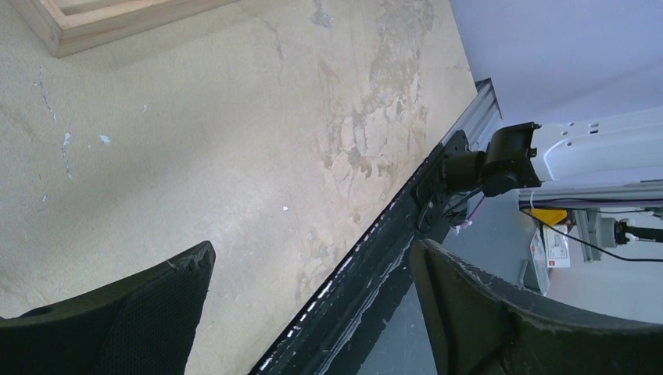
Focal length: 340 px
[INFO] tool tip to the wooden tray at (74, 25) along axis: 114 millimetres
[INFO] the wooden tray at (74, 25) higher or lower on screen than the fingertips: higher
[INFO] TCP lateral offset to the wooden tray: 140 millimetres left
